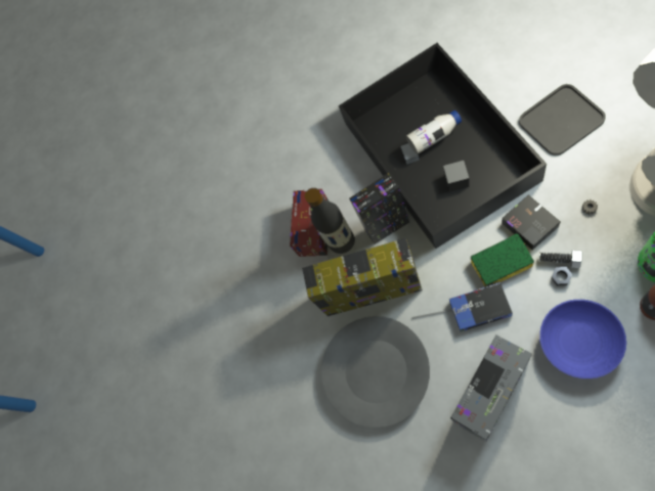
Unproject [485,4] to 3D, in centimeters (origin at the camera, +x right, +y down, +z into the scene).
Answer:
(37.5, -57.2, 135.8)

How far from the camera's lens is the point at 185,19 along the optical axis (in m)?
1.59

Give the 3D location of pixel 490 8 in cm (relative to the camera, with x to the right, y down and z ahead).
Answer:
(38.5, -55.9, 135.0)

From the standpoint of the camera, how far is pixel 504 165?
1.20 m

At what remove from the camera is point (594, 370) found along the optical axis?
100.6cm

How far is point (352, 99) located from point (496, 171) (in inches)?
13.79

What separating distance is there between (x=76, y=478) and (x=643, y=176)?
1.29m

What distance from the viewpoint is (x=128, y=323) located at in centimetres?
129.7

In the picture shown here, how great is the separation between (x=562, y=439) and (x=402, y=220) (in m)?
0.50

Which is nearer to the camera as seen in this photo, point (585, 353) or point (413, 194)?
point (585, 353)

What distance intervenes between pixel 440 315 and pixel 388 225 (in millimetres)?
209

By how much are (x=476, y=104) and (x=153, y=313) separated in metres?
0.85

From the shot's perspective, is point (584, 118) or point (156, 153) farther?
point (156, 153)

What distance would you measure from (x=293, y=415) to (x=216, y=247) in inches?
16.60

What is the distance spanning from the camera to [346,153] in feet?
4.30

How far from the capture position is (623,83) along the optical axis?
47.30 inches

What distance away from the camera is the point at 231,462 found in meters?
1.13

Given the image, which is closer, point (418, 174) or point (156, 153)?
point (418, 174)

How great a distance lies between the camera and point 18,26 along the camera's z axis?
5.778ft

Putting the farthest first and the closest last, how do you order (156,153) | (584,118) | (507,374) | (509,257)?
(156,153) > (584,118) > (509,257) > (507,374)

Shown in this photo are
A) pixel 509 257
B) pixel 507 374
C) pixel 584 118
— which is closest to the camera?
pixel 507 374

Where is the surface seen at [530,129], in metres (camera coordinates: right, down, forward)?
(0.431, -0.247, 1.214)

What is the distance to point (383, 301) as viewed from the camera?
116.4 centimetres
